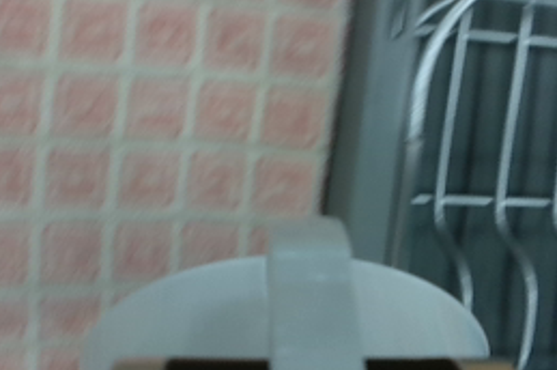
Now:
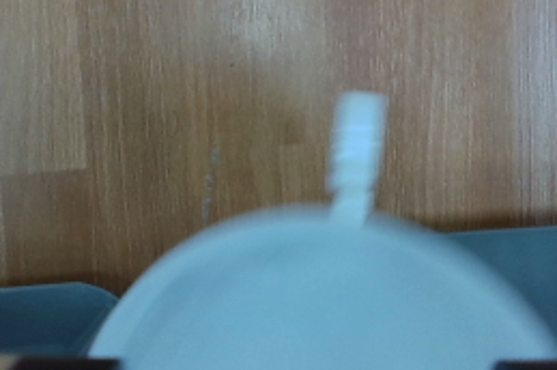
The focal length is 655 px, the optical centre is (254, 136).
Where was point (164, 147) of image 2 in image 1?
out of view
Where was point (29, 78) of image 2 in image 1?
out of view
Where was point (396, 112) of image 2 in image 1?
out of view
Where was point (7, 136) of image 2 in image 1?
out of view
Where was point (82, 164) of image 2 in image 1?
out of view
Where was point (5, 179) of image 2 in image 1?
out of view
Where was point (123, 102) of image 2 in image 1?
out of view
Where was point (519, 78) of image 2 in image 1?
out of view
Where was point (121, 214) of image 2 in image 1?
out of view
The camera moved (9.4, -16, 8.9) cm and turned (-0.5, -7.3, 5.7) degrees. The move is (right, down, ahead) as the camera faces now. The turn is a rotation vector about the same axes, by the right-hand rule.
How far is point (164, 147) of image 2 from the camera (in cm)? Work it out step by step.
In image 1: out of view, so can't triangulate
Estimated depth ≈ 21.9 cm
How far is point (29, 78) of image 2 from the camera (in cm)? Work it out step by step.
In image 1: out of view, so can't triangulate
Estimated depth ≈ 21.2 cm
